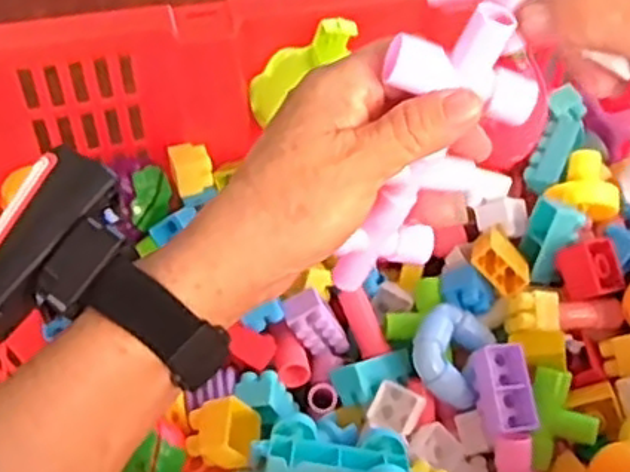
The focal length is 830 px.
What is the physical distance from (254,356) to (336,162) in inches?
7.19

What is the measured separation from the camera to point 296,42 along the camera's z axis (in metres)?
0.495

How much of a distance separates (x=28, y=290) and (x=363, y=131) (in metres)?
0.134

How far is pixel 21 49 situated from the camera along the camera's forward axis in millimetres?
463

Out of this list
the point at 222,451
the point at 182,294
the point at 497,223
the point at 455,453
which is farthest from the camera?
the point at 497,223

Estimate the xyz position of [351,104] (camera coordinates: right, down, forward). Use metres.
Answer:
(0.013, -0.048, 0.318)

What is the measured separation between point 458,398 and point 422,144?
0.187 meters

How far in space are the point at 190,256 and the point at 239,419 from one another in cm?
16.4

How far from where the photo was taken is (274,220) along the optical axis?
0.300 m

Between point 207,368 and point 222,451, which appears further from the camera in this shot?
point 222,451

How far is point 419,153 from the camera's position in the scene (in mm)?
316

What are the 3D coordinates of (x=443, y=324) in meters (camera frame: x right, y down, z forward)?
(0.072, 0.050, 0.462)

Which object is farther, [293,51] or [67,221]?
[293,51]

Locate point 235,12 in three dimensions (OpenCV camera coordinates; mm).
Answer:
(-45, -124, 482)

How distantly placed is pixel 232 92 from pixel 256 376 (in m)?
0.175

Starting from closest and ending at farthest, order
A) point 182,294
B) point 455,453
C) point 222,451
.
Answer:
1. point 182,294
2. point 222,451
3. point 455,453

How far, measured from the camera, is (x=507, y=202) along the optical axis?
0.506 meters

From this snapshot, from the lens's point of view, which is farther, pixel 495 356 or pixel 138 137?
pixel 138 137

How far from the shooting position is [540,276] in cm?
49.3

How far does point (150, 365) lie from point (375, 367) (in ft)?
0.642

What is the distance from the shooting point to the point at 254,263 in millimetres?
302

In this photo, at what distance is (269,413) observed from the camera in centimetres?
43.3

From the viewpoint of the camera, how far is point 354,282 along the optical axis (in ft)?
1.249
